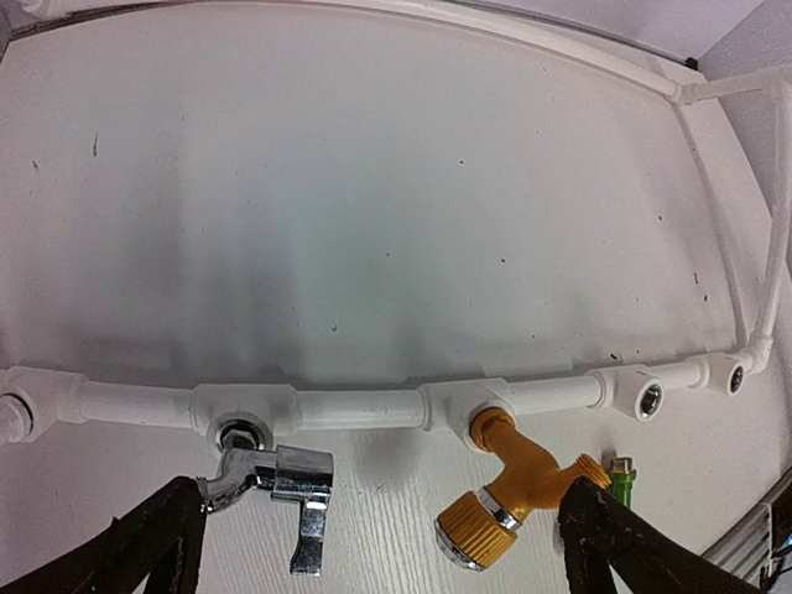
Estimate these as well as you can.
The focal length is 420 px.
The off-center distance of the silver faucet from the gripper centerline is 4.4 cm left.
The forward distance from the fingertips along the tool axis to the silver faucet is 6.6 cm.
